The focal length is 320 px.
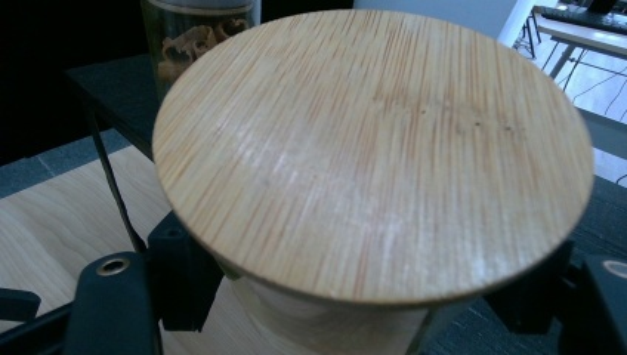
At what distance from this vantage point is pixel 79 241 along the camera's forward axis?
0.35 m

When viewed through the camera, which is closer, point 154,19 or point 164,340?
point 154,19

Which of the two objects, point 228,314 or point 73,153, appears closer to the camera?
point 228,314

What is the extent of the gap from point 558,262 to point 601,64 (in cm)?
222.9

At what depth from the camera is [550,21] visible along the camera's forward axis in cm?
132.3

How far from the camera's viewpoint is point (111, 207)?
1.284 ft

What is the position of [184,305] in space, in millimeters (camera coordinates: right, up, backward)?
(-34, -34, -84)

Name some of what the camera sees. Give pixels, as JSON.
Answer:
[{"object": "lid", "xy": [377, 148]}]

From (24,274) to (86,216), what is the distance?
80 mm

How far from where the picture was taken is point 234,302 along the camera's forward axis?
0.32m

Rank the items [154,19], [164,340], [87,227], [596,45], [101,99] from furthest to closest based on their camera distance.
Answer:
[596,45], [87,227], [164,340], [101,99], [154,19]

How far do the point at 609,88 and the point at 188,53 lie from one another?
226.6 cm

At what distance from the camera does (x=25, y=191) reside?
1.290 ft

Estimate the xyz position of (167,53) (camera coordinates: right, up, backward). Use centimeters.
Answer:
(-7.5, 6.4, -16.6)

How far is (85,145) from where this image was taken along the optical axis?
1.22 metres

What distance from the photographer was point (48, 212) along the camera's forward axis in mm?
375

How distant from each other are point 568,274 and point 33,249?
44.7cm

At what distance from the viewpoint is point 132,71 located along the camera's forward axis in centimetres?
23.3
